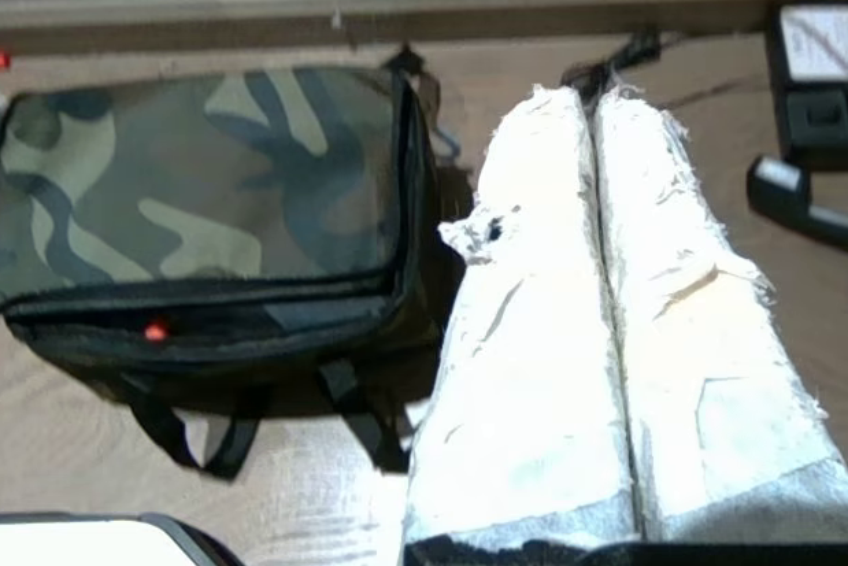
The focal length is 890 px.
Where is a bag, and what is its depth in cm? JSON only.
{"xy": [207, 255], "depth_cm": 63.4}
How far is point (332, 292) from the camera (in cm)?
62.2
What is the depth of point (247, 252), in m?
0.632
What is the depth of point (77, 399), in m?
0.773
